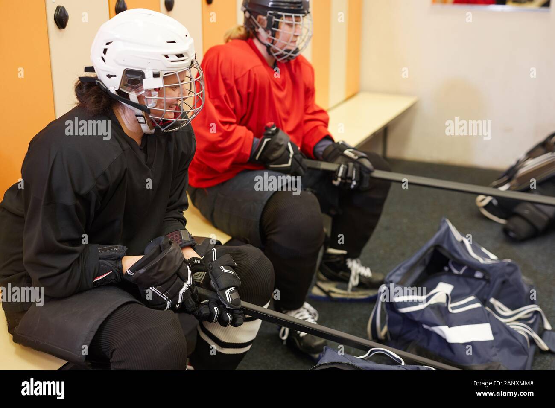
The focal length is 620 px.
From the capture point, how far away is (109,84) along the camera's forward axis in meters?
1.36

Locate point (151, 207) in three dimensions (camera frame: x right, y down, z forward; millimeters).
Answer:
(-320, 8, 1573)

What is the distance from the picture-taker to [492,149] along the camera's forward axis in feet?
11.5

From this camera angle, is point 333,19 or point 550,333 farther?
point 333,19

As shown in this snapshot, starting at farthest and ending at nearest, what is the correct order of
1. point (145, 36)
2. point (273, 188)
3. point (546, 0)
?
point (546, 0) → point (273, 188) → point (145, 36)

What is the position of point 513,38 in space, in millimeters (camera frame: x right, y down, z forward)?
(1254, -880, 3275)

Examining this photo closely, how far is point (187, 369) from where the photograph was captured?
1587 millimetres

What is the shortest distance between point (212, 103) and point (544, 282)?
58.0 inches

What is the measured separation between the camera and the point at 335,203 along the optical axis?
228 centimetres

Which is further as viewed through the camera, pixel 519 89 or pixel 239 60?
pixel 519 89

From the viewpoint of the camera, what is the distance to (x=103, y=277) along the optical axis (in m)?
1.38

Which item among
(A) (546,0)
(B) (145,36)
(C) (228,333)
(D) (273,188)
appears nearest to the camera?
(B) (145,36)

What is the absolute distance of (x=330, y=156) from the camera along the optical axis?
7.38ft

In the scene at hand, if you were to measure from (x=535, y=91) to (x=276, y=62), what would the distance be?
1849 millimetres

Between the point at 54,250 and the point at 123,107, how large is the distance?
0.37 meters

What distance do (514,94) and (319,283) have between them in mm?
1769

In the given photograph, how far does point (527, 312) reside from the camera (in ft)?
6.72

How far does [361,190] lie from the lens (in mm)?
2230

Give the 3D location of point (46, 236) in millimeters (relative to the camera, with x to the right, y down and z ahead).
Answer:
(-481, 68, 1285)

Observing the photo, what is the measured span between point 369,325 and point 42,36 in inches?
53.0

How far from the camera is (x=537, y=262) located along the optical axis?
258 centimetres

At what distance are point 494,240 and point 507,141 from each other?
923 mm

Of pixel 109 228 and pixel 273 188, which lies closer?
pixel 109 228
